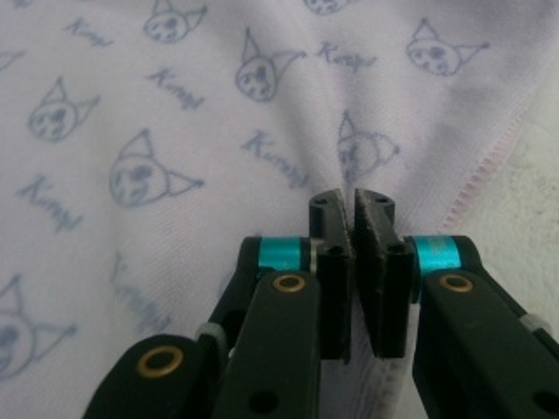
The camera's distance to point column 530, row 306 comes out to 0.098 meters.
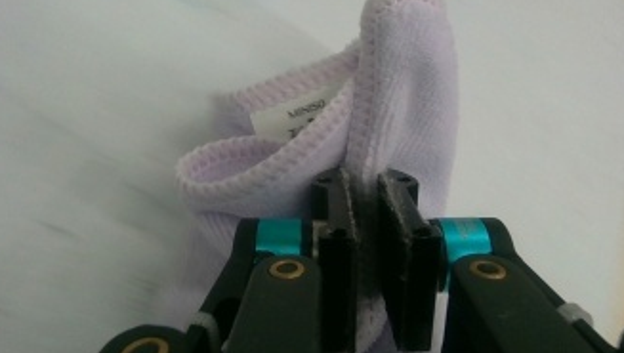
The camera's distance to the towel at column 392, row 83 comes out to 0.107 meters.
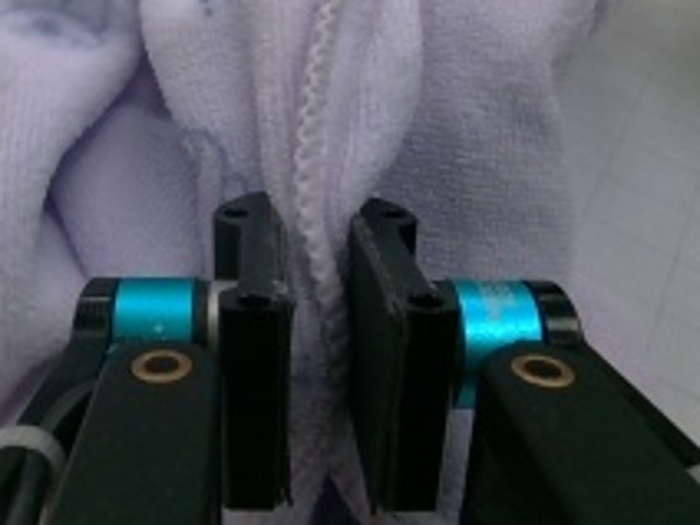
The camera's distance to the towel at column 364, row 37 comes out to 0.120 meters.
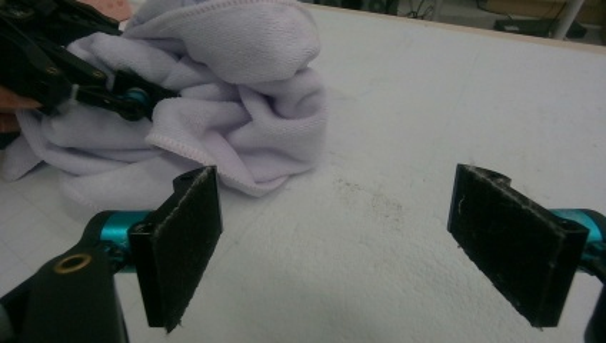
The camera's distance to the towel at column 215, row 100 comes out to 0.193 meters.
